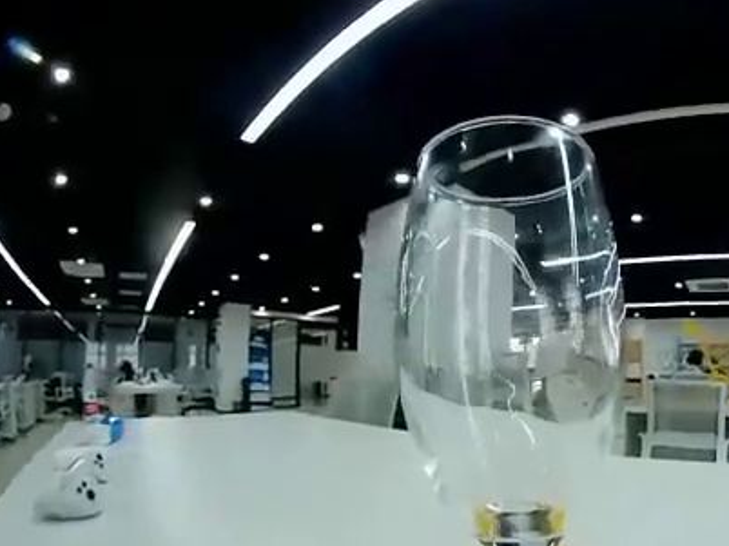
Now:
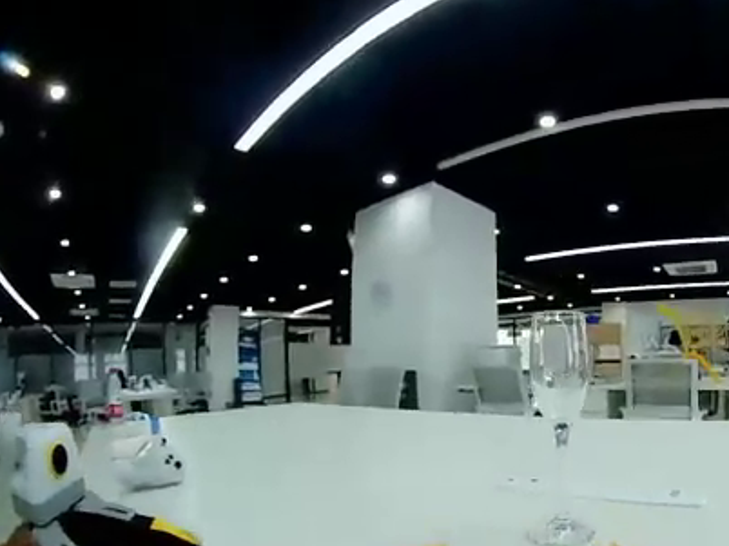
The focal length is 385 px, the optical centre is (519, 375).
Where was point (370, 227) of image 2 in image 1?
[381, 230]
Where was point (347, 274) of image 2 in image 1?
[358, 278]
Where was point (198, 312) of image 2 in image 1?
[210, 309]
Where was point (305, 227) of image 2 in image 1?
[316, 226]
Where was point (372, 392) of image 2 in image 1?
[374, 401]
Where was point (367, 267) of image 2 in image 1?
[376, 272]
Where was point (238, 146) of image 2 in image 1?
[244, 137]
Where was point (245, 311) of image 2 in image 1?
[257, 310]
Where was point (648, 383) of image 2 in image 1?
[671, 407]
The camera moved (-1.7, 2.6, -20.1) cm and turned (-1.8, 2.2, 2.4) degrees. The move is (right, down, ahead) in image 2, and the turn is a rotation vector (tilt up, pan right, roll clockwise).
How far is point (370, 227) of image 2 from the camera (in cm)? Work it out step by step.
Match in image 1: (381, 230)
Lens distortion: too large to triangulate
Estimated depth ≈ 289.1 cm
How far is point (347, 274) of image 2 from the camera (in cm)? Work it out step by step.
Match in image 1: (358, 278)
Lens distortion: too large to triangulate
Estimated depth ≈ 444.7 cm
